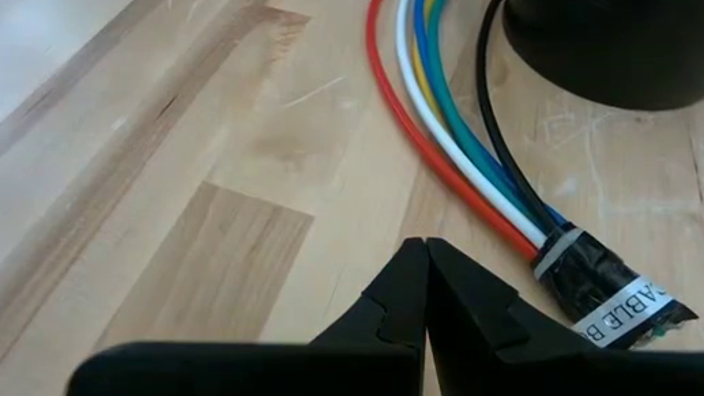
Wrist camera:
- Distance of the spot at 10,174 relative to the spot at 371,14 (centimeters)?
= 16.7
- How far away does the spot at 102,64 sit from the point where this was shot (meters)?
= 0.202
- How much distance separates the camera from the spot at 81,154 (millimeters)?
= 175
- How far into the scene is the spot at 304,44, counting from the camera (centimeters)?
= 20.7
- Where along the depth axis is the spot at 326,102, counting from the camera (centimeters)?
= 18.8
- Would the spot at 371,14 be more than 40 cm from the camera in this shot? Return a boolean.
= false
